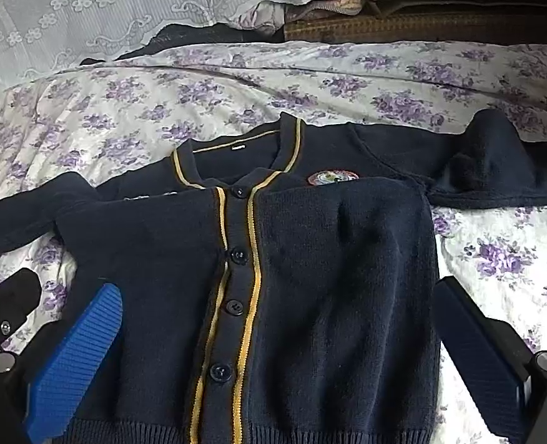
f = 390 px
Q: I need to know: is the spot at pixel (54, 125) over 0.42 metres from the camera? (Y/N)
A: Y.
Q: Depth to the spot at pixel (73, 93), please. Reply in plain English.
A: Its depth is about 0.62 metres.
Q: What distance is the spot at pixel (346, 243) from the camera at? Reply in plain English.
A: Approximately 0.31 metres.
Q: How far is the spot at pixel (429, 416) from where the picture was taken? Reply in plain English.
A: Roughly 0.22 metres from the viewpoint.
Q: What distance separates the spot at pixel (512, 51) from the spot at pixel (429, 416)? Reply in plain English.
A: ~0.54 metres
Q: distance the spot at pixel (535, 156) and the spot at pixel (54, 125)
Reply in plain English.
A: It's about 0.69 metres.
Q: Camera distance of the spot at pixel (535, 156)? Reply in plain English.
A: Roughly 0.35 metres.
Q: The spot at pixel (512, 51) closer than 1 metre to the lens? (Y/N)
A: Y.
